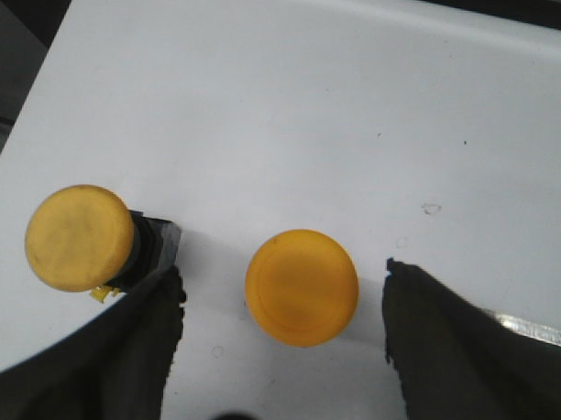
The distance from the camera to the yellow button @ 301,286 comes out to 151 millimetres.
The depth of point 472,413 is 79 millimetres.
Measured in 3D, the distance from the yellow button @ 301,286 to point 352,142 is 114 millimetres.
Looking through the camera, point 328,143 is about 241 millimetres away.
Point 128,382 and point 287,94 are 192 millimetres apart.
